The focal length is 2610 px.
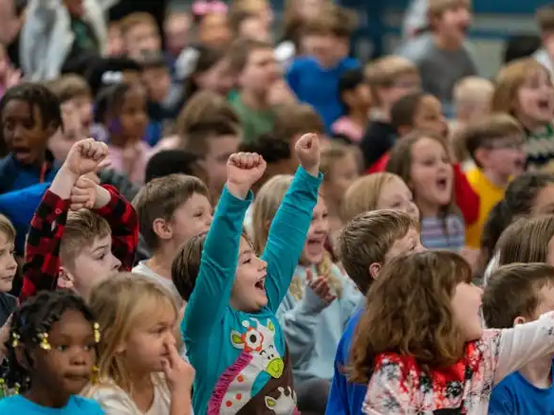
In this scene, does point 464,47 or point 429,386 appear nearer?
point 429,386

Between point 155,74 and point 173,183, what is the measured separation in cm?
1126

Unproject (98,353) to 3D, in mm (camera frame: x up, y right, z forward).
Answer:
(-429, -523, 7632)

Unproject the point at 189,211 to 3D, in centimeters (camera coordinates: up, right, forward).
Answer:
(-2, -34, 1014)

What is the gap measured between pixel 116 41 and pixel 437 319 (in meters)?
15.9

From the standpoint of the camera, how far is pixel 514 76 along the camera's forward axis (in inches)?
670

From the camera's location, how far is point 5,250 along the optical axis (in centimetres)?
927

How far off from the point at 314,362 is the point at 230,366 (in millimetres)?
2199

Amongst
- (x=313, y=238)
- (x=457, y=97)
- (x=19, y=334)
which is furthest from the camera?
(x=457, y=97)

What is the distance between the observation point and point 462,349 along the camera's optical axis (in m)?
7.79

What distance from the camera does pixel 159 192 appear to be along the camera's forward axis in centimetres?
1025

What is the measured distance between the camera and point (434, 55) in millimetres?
22740

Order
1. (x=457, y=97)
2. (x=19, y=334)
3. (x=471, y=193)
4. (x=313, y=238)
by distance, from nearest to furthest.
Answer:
(x=19, y=334)
(x=313, y=238)
(x=471, y=193)
(x=457, y=97)

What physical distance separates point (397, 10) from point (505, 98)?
43.5ft

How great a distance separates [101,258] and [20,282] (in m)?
1.16

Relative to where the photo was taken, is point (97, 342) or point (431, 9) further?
point (431, 9)

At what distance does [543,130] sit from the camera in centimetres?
1677

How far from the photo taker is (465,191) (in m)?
14.9

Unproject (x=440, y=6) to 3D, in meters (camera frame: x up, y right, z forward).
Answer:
(1.73, 1.40, 22.40)

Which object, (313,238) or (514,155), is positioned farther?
(514,155)

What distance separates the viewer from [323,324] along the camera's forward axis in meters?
10.8

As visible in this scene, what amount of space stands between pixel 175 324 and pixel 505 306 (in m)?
1.40

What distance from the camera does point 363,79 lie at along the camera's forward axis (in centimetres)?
2122
